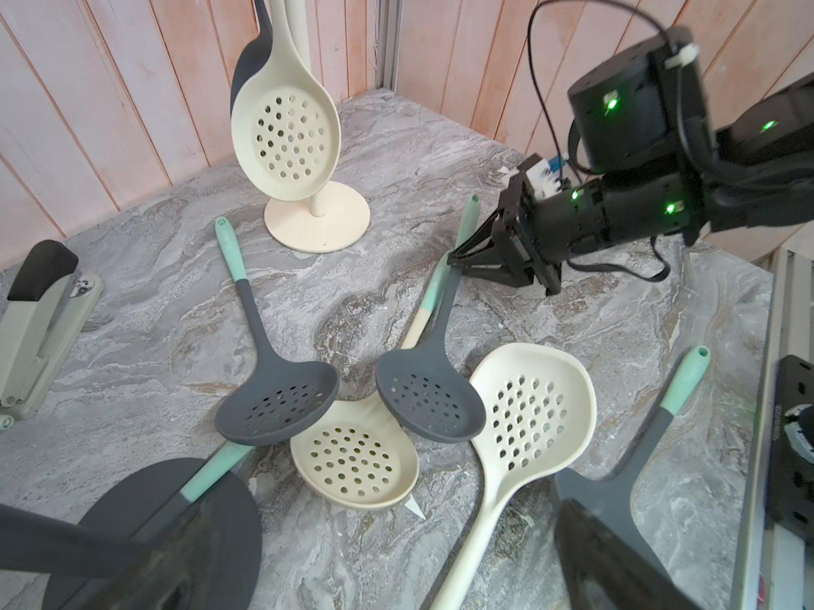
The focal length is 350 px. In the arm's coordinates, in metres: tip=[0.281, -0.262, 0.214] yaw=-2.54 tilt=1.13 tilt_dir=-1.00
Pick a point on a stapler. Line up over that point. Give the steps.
Stapler: pixel (10, 375)
Where the gripper would land: (370, 575)
Gap right in the image ~ -0.295 m
Gap up in the image ~ 0.122 m
Image right, in the arm's axes = (cos(yaw), sin(yaw)) = (cos(-2.54), sin(-2.54)) = (-0.824, -0.566)
Image up, in the arm's axes = (-sin(yaw), cos(yaw)) = (0.566, -0.824)
Move = gap right * image right + gap up * image up = -0.295 * (-0.824, -0.566) + 0.122 * (0.566, -0.824) = (0.312, 0.066) m
Target = tip + move = (0.281, -0.262) + (0.312, 0.066) = (0.593, -0.196) m
Length of the move = sqrt(0.312**2 + 0.066**2) = 0.319 m
Already lined up (within 0.02 m)? 0.319 >= 0.02, so no
